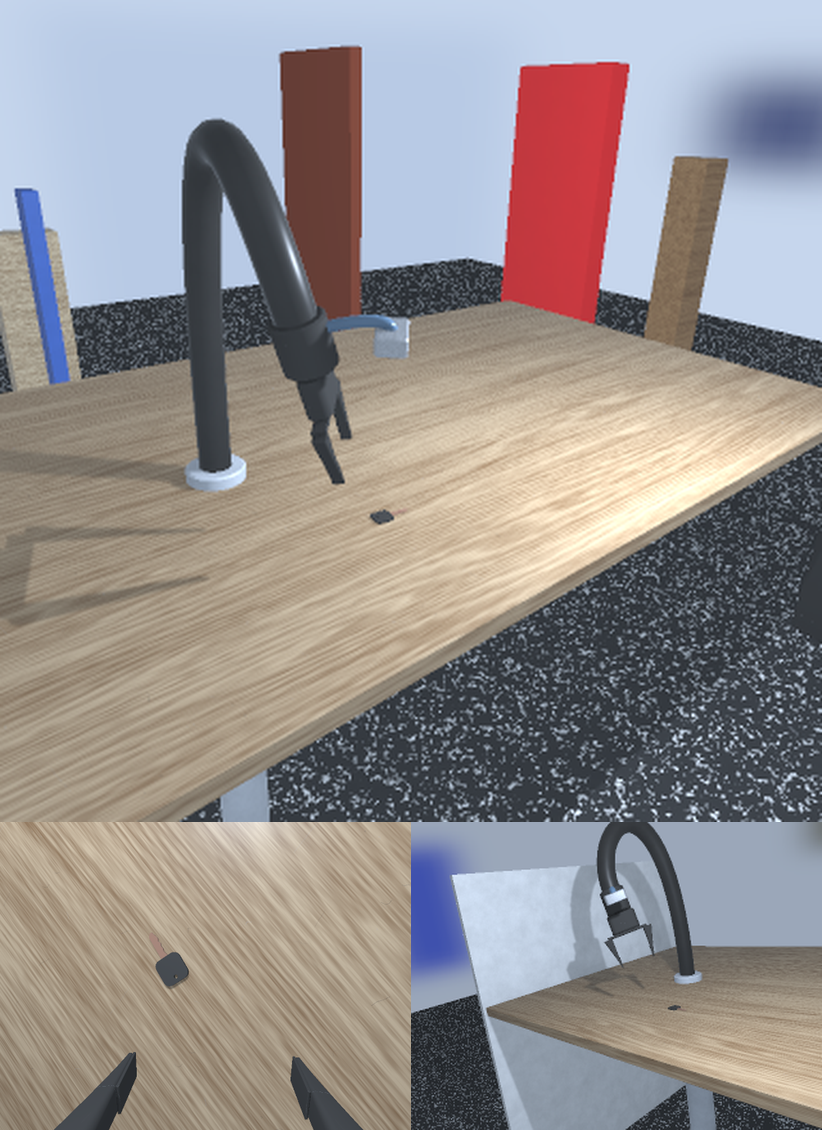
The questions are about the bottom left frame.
Any idea how far the key @ [168, 964] is from the spot at pixel [42, 1039], in metres? Leave out the unit.
0.172
What depth would a depth sensor at the camera report for the key @ [168, 964], in metres? Leave out the unit.
0.300
At what distance from the camera does the spot at pixel [327, 990] appear, in metres? Leave out the unit.
0.266
What depth does the camera see the spot at pixel [120, 932] at, in metres? Leave out the unit.
0.315
Is the spot at pixel [42, 1039] located more distant from the camera compared to the spot at pixel [300, 1039]? Return a boolean.
true
As seen in the photo, which lies farther from the camera: the spot at pixel [114, 1039] or the spot at pixel [373, 1113]?
spot at pixel [114, 1039]
Let me know the depth of the spot at pixel [283, 1004]. [metres] Leave out the unit.
0.277
